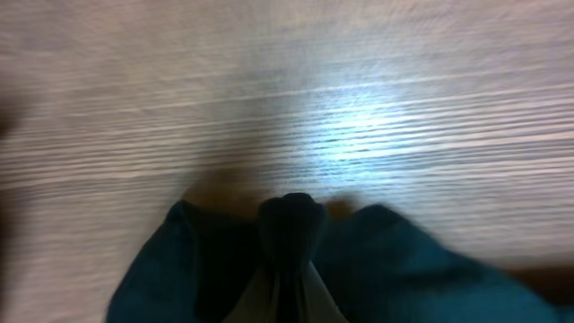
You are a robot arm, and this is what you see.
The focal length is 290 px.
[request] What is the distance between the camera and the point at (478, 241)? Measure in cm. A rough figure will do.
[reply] 18 centimetres
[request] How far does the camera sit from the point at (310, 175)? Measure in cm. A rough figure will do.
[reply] 18 centimetres
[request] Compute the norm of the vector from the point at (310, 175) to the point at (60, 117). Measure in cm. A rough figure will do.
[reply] 16 centimetres
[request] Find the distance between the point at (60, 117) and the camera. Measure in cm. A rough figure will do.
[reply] 18 centimetres
